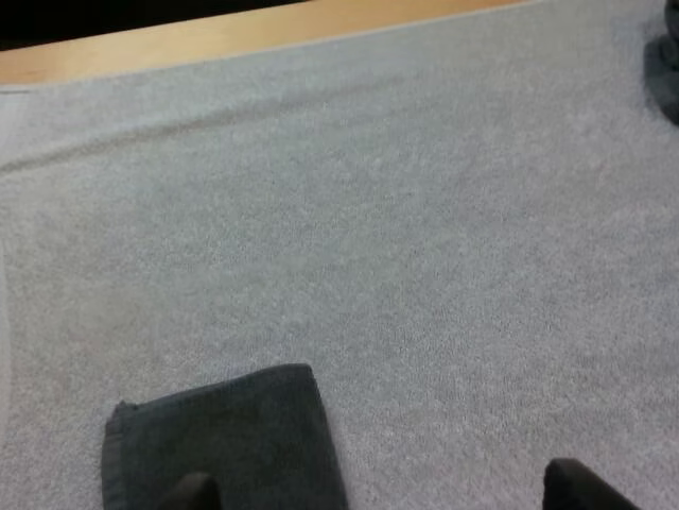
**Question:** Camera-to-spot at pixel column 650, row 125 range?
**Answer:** about 38.2 cm

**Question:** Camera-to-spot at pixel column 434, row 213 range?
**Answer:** about 36.6 cm

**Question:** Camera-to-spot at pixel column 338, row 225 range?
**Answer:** about 36.2 cm

